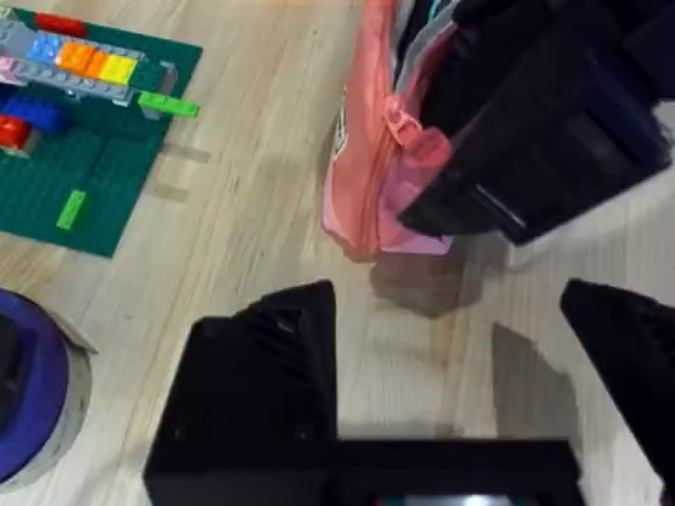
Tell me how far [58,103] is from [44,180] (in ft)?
0.156

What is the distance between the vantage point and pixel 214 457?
0.351ft

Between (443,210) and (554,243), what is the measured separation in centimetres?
15.0

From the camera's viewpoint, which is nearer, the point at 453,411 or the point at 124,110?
the point at 453,411

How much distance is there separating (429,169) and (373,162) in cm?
2.5

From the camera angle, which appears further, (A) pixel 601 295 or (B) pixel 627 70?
(A) pixel 601 295

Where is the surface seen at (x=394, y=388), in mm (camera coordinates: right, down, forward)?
(31, 73, 275)

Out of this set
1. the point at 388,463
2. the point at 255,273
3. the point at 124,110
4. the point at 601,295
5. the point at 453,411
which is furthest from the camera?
the point at 124,110

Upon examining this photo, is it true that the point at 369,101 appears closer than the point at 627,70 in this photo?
No

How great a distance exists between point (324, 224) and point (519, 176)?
15.9 cm

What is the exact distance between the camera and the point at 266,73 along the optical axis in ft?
1.147

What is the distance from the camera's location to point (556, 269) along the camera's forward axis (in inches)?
11.87

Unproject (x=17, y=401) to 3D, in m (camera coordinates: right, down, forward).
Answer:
(-0.135, 0.063, 0.215)

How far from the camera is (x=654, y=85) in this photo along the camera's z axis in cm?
14.6

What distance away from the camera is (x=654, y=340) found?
159 mm

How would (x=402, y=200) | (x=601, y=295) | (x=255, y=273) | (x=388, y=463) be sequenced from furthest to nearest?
(x=255, y=273) → (x=402, y=200) → (x=601, y=295) → (x=388, y=463)

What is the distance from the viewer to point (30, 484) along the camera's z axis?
25.4 cm

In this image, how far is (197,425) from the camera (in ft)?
0.383

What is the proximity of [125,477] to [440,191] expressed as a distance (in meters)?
0.210

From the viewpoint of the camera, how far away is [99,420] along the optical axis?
0.266 meters

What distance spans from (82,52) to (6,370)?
0.172 m

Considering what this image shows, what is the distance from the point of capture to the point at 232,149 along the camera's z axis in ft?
1.075

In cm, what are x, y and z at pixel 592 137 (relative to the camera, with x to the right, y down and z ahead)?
(7.2, -3.3, 14.6)
